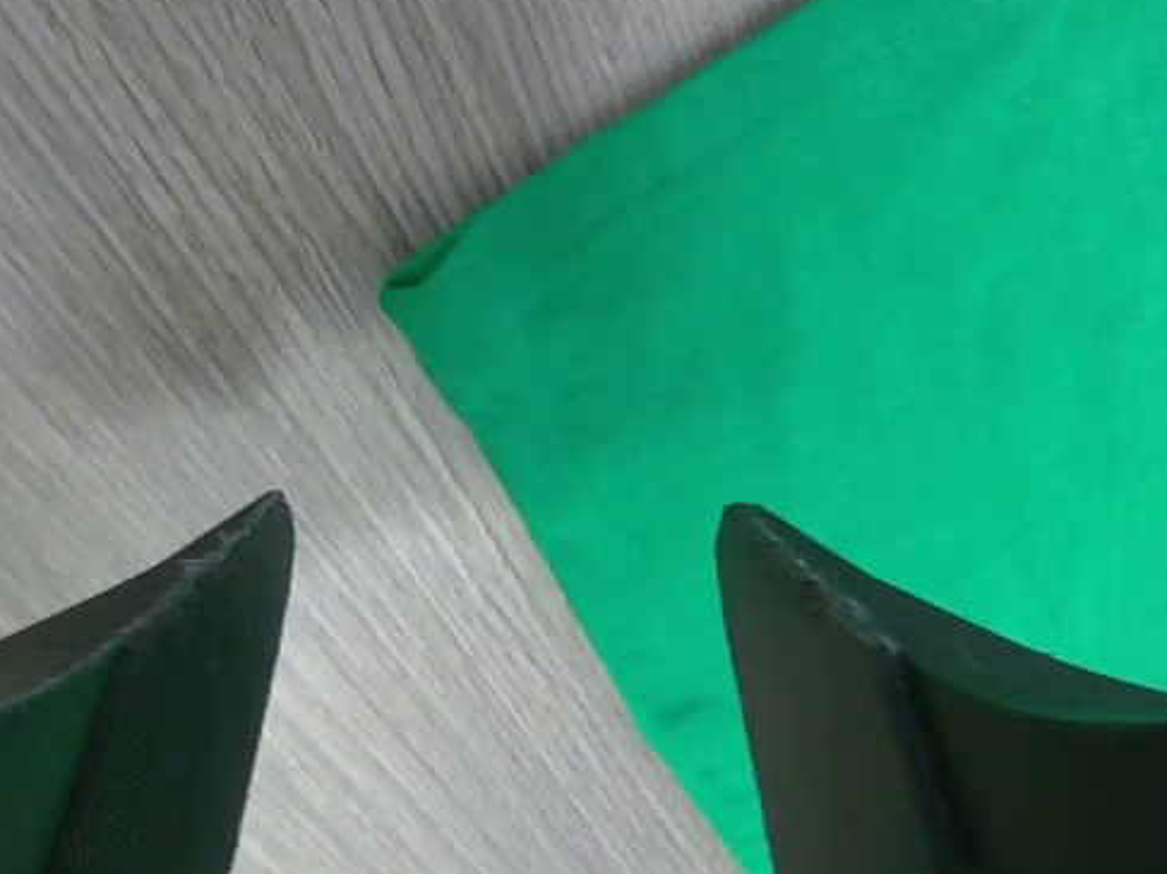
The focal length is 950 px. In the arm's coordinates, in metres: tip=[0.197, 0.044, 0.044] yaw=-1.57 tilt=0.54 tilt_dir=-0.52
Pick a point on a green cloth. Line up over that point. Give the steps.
Green cloth: at (932, 284)
Going straight down, the gripper lands at: (460, 434)
Offset right in the picture ~ 0.101 m
Offset up in the picture ~ 0.022 m
Picture right, in the arm's axes = (cos(yaw), sin(yaw)) = (cos(-1.57), sin(-1.57)) = (0.001, -1.000)
Picture up, in the arm's axes = (-sin(yaw), cos(yaw)) = (1.000, 0.001)
Move = offset right * picture right + offset up * picture up = 0.101 * (0.001, -1.000) + 0.022 * (1.000, 0.001) = (0.022, -0.101) m
New position = tip + move = (0.197, 0.044) + (0.022, -0.101) = (0.219, -0.057) m
Length of the move = sqrt(0.022**2 + (-0.101)**2) = 0.103 m
Lined up already (within 0.02 m)? 0.103 >= 0.02, so no
